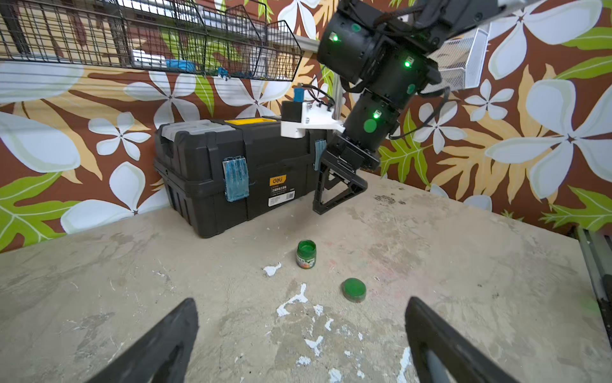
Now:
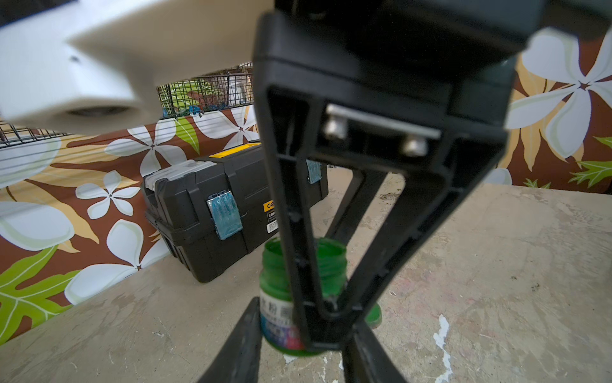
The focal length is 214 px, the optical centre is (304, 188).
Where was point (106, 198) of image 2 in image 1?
[117, 137]
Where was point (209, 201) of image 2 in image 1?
[225, 163]
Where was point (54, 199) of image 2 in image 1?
[66, 126]
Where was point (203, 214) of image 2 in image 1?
[217, 173]
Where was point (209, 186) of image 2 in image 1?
[227, 149]
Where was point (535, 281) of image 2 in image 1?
[495, 291]
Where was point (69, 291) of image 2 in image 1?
[65, 220]
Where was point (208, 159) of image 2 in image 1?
[225, 123]
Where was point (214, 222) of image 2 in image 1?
[225, 183]
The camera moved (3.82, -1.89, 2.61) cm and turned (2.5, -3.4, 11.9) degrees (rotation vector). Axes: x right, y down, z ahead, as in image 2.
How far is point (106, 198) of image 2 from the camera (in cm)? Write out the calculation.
Match in image 1: (117, 137)
Lens distortion: small
With the camera's turn undone = (117, 137) rotated by (-2.5, 3.4, -11.9) degrees = (134, 185)
Disparity in x = 134 - 106 = 28 px
Pixels from centre = 134 - 304 = -170 px
Depth = (focal length * move right - pixels from centre * move ahead) / disparity = (214 * 3.82 - (-170) * 2.61) / 28 = (817.48 - (-443.7)) / 28 = 1261.18 / 28 = 45.0 cm
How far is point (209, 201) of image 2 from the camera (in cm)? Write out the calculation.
Match in image 1: (225, 163)
Lens distortion: small
With the camera's turn undone = (225, 163) rotated by (-2.5, 3.4, -11.9) degrees = (237, 188)
Disparity in x = 237 - 209 = 28 px
Pixels from centre = 237 - 304 = -67 px
Depth = (focal length * move right - pixels from centre * move ahead) / disparity = (214 * 3.82 - (-67) * 2.61) / 28 = (817.48 - (-174.87)) / 28 = 992.35 / 28 = 35.4 cm
